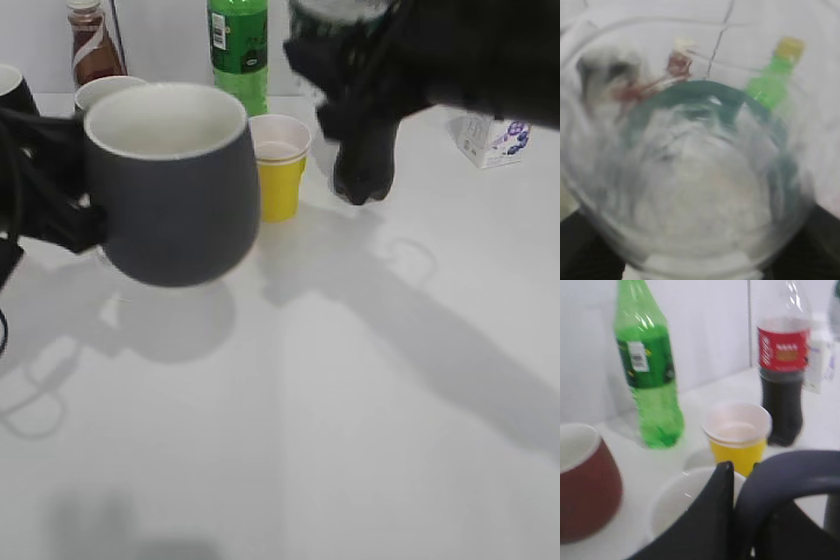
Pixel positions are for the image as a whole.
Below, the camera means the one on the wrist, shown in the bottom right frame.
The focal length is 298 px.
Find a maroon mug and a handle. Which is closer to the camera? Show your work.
Maroon mug: pixel (575, 481), depth ≈ 26.1 cm
Handle: pixel (802, 472), depth ≈ 8.0 cm
Depths: 8.0 < 26.1
Answer: handle
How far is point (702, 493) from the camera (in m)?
0.092
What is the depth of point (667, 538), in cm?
6.9
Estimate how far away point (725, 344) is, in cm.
56.0
